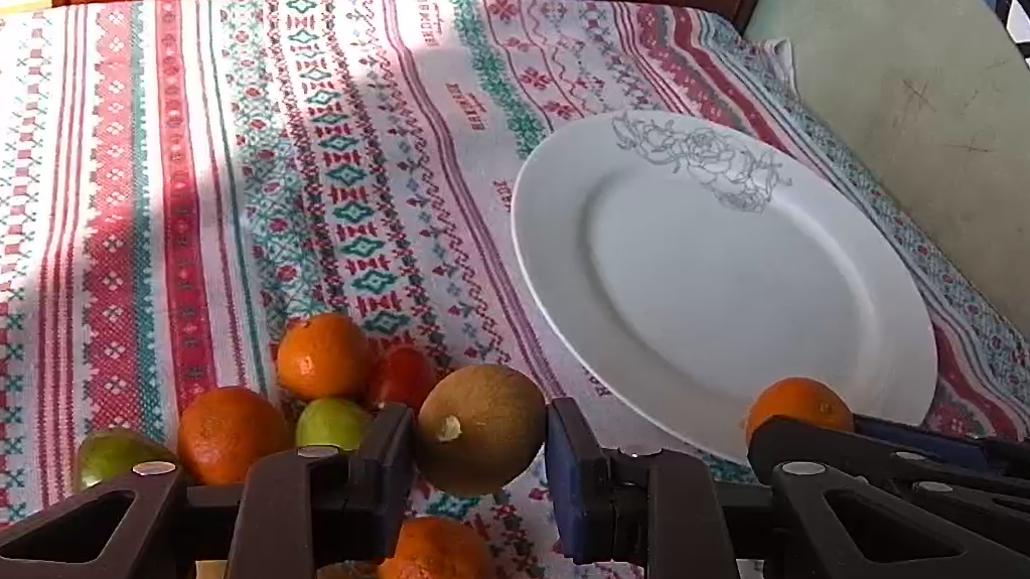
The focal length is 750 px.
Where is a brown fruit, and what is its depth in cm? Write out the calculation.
Position in the image: (478, 430)
Opposite edges: (480, 365), (480, 495)
Apparent size = 495 − 365 = 130 px
Actual size ≈ 2.7 cm
Distance = focal length × actual size / apparent size = 750 × 2.7 / 130 = 15.6 cm
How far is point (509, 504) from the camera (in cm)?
22.4
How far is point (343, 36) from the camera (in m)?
0.381
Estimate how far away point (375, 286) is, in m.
0.273
